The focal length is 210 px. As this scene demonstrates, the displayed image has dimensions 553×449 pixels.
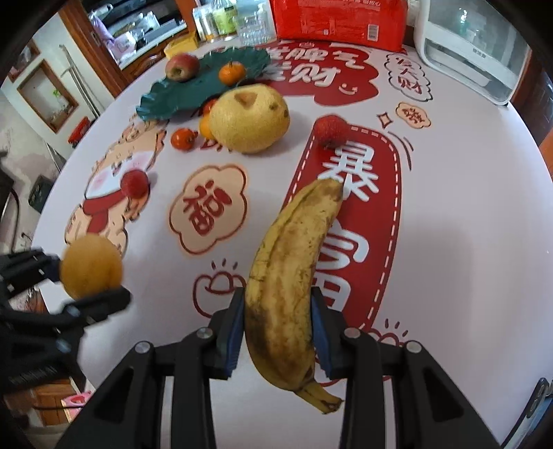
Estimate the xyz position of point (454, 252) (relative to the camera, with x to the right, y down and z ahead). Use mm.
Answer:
(153, 13, 134)

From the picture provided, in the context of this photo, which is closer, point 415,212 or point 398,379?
point 398,379

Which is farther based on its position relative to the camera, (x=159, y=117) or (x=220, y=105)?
(x=159, y=117)

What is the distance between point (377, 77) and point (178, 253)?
36.0 cm

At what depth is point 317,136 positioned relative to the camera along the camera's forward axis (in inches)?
6.68

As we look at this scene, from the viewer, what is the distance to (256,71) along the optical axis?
0.225 metres

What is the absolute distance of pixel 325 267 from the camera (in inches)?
5.88

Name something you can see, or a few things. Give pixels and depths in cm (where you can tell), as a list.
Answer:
- spotted banana (294, 269): 10.2 cm
- white appliance (474, 45)

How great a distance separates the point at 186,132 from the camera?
19.8cm

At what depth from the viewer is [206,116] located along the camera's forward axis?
0.195 metres

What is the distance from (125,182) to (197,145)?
9.3 centimetres

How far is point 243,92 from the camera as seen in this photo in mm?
155

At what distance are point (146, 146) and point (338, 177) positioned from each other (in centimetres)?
26.1

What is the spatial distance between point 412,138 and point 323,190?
15.2 centimetres

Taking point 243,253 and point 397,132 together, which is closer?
point 243,253

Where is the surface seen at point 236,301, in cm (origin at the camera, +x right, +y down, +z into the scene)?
(-2.0, 3.1, 9.9)

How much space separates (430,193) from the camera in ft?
0.509

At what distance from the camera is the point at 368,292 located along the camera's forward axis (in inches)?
5.43
